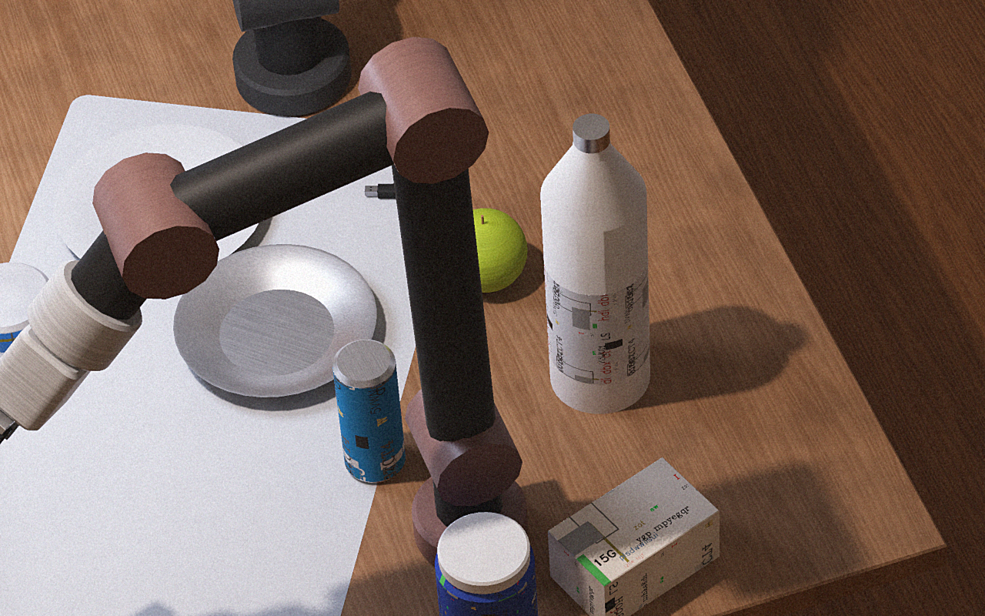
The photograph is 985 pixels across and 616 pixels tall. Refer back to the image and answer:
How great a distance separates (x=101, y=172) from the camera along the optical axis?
3.18 meters

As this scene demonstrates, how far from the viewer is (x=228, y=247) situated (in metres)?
3.10

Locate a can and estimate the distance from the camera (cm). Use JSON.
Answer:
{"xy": [369, 410], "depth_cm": 285.7}

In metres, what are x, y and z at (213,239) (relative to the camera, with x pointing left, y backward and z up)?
(0.203, -2.483, 0.050)

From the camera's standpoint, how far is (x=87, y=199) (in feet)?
10.37

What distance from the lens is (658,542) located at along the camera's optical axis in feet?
9.18

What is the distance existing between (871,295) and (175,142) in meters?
1.17

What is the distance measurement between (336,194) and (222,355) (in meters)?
0.22

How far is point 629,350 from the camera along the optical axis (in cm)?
292.3

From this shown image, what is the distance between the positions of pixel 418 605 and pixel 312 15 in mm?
619

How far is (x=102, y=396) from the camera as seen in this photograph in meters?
3.01

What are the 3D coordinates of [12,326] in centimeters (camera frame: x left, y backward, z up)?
(42.5, -302.7, -1.6)

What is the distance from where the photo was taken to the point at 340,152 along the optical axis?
8.151 feet

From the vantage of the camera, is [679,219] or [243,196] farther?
[679,219]

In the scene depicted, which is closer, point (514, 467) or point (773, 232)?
point (514, 467)

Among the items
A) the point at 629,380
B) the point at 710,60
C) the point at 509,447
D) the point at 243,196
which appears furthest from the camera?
the point at 710,60

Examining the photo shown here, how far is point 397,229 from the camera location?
3.13m

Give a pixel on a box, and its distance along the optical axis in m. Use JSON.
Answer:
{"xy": [634, 542], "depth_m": 2.798}

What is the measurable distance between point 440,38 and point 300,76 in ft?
0.52
